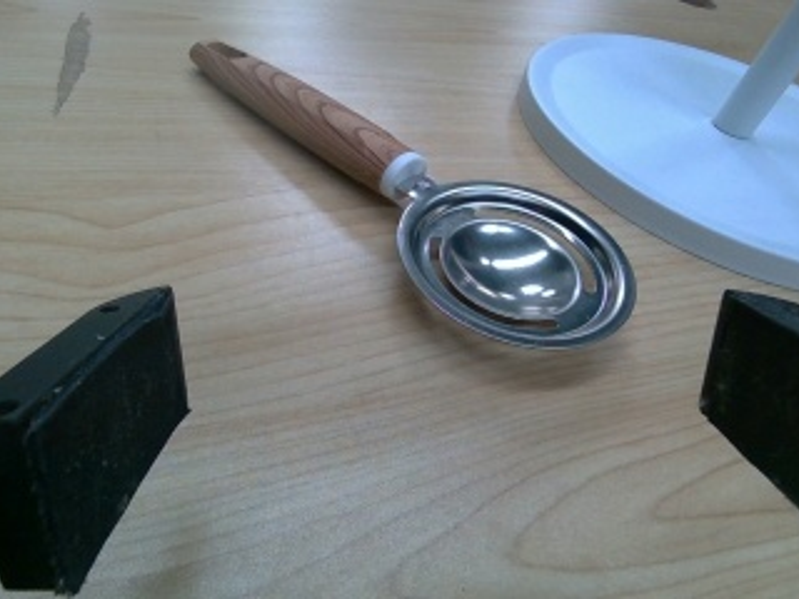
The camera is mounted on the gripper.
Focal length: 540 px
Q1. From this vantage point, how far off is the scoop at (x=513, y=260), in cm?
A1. 16.6 centimeters

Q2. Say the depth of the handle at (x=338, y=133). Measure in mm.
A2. 187 millimeters

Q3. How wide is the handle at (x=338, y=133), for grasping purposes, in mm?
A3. 18 millimeters

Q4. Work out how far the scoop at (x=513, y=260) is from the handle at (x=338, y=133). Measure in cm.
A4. 7.5 centimeters

